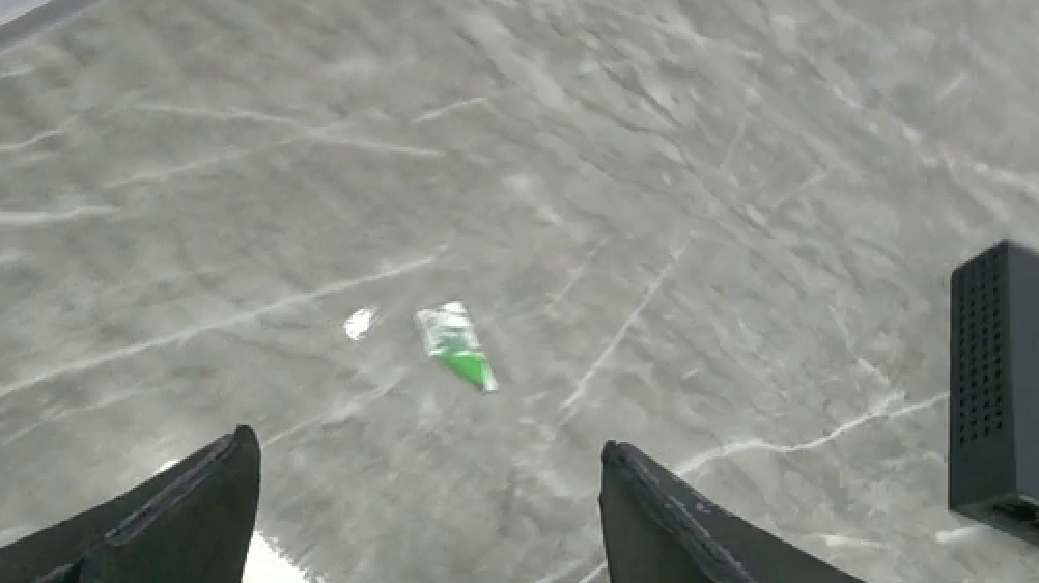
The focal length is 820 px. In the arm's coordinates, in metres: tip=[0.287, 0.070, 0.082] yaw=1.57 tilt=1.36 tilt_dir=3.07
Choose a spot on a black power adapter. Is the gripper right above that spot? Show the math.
Black power adapter: pixel (1035, 328)
Going straight down, the gripper lands at: (353, 544)
Gap right in the picture ~ 0.223 m
Gap up in the picture ~ 0.085 m
Picture right, in the arm's axes = (cos(yaw), sin(yaw)) = (cos(1.57), sin(1.57)) = (0.001, 1.000)
Picture up, in the arm's axes = (-sin(yaw), cos(yaw)) = (-1.000, 0.001)
Move = gap right * picture right + gap up * picture up = 0.223 * (0.001, 1.000) + 0.085 * (-1.000, 0.001) = (-0.085, 0.223) m
New position = tip + move = (0.287, 0.070) + (-0.085, 0.223) = (0.202, 0.293) m
Length of the move = sqrt((-0.085)**2 + 0.223**2) = 0.239 m
Lined up (within 0.02 m)? 0.239 >= 0.02, so no
